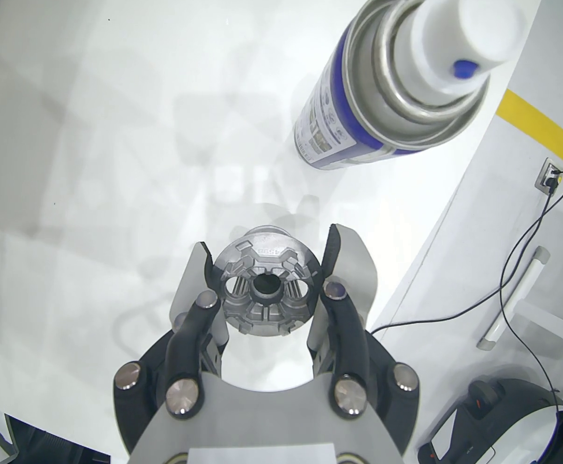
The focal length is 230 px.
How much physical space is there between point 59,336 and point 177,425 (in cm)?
21.1

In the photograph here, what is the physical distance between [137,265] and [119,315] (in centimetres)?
4.9

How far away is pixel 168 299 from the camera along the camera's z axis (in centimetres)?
18.4

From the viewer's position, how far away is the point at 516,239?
0.80 m

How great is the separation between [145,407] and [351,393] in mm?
60

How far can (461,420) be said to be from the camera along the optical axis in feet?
2.94

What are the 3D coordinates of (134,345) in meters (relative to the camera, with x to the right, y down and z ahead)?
(-0.128, 0.100, 0.191)

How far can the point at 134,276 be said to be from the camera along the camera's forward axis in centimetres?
17.7

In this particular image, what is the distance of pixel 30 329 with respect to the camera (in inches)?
6.97

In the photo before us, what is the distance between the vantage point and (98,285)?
0.18 metres

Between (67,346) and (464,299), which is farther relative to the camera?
(464,299)

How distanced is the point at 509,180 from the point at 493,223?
160 millimetres

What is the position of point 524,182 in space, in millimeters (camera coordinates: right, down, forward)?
(863, -173, 759)

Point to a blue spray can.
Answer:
(354,107)

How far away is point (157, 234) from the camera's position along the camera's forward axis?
172 mm

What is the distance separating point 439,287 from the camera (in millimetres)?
800

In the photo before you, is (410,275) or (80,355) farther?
(410,275)
